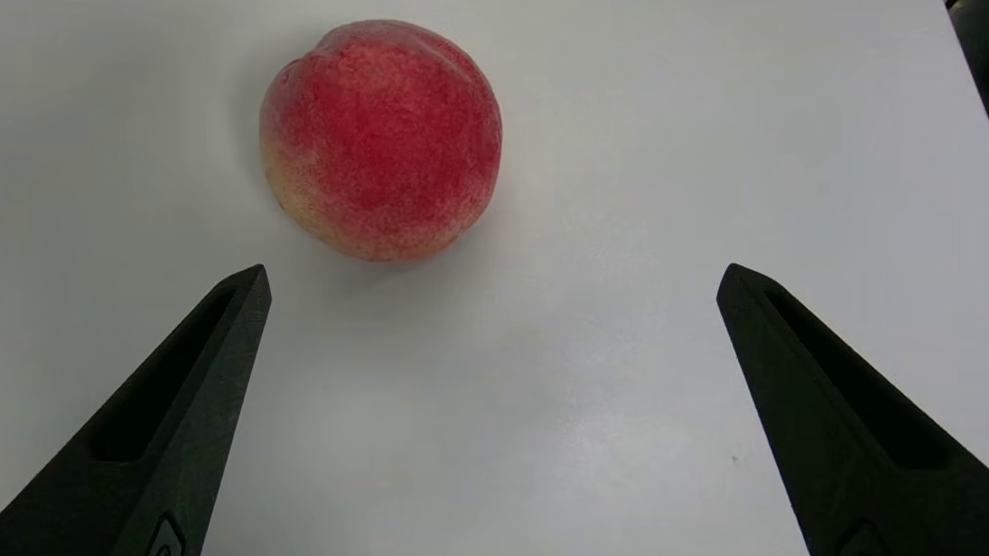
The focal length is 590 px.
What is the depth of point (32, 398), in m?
0.224
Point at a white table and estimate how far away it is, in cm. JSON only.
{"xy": [581, 432], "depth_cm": 23.9}
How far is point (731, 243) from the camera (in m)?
0.242
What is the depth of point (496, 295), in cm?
23.6
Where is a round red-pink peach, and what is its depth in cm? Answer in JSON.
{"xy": [380, 139], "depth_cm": 14.9}
